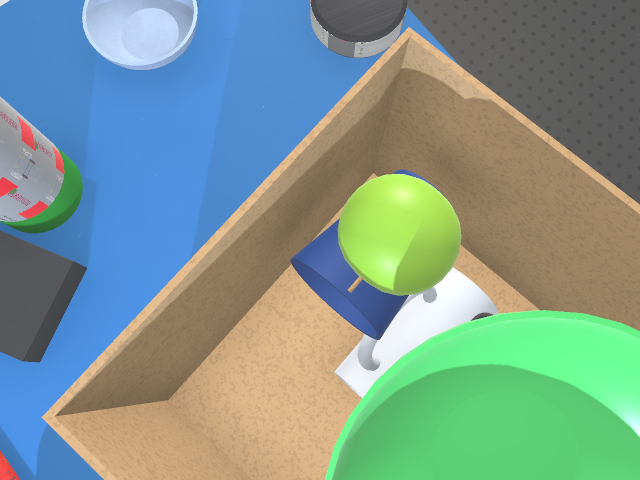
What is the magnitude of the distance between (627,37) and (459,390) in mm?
1607

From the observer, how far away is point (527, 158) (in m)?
0.332

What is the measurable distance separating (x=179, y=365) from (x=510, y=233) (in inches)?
9.72

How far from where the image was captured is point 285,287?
509 mm

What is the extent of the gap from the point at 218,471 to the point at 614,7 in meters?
1.670

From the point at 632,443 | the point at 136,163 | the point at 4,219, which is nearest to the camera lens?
the point at 632,443

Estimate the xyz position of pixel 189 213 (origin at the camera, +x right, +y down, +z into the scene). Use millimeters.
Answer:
(-111, -23, 526)

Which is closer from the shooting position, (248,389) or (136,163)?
(248,389)

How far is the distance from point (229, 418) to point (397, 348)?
150mm

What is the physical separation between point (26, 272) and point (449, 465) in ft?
1.145

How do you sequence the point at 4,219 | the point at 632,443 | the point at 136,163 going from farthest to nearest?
the point at 136,163 > the point at 4,219 > the point at 632,443

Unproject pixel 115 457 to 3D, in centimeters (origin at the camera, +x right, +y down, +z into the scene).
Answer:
(-9.7, 10.3, 29.3)

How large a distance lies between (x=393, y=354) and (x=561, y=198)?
162 millimetres

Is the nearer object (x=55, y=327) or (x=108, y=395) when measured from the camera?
(x=108, y=395)

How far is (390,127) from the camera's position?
42.9cm

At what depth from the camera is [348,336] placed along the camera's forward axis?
50.1 cm

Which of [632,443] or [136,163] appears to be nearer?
[632,443]

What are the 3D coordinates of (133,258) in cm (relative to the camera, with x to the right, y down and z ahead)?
(-15.6, 1.6, 51.7)

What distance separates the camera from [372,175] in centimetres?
53.1

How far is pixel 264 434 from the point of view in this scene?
1.587 ft

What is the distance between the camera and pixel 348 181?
46.4cm

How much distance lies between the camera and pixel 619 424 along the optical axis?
314mm

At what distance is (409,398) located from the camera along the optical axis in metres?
0.312
